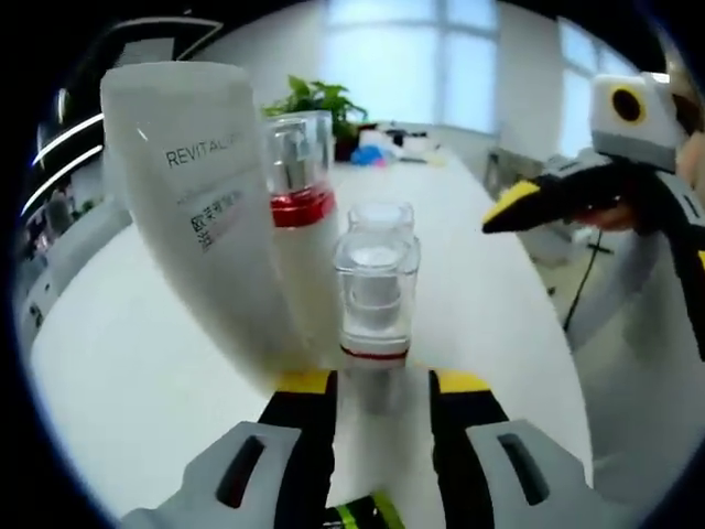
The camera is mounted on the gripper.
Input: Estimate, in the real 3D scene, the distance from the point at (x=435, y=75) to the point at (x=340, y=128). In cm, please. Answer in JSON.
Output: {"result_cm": 153.6}
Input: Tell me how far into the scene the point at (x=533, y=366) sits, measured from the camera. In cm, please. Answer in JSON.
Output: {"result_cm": 15.8}
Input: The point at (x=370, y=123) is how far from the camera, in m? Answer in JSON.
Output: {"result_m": 0.927}
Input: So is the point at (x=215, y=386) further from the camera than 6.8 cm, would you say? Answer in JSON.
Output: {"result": true}
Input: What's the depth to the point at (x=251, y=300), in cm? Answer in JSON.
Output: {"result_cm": 6.7}
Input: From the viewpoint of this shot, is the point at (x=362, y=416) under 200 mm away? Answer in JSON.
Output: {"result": true}
